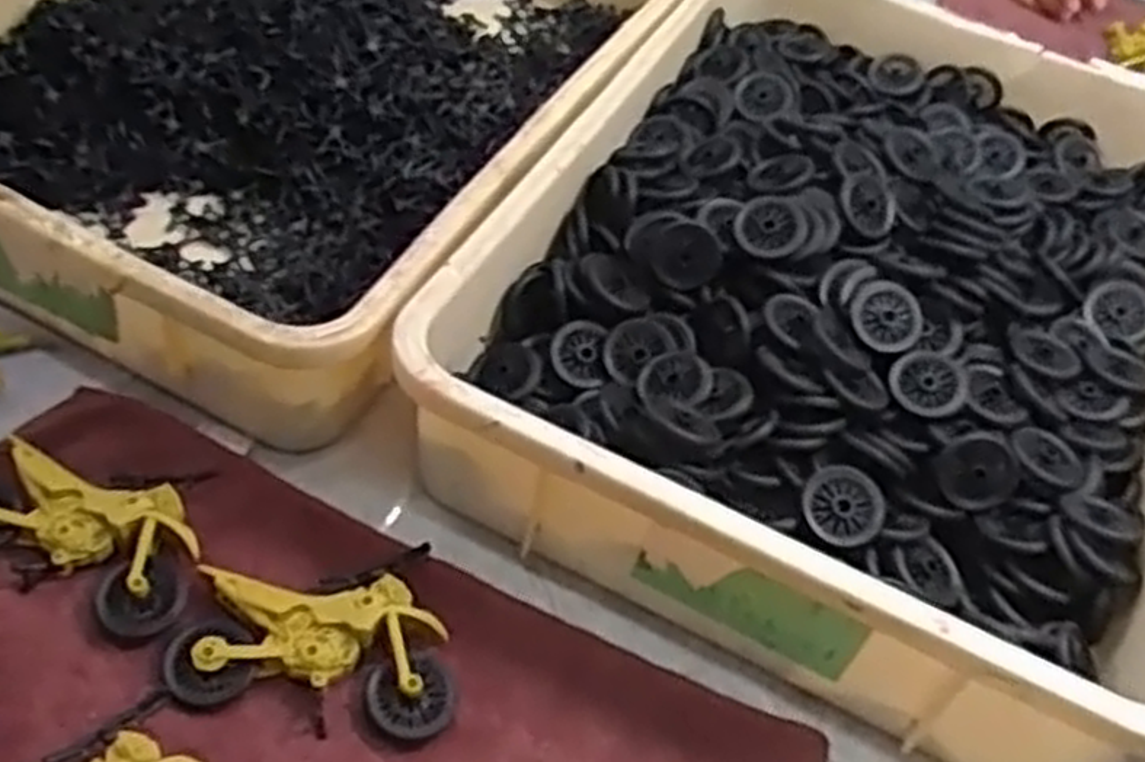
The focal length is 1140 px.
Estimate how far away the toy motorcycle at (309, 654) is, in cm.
47.9
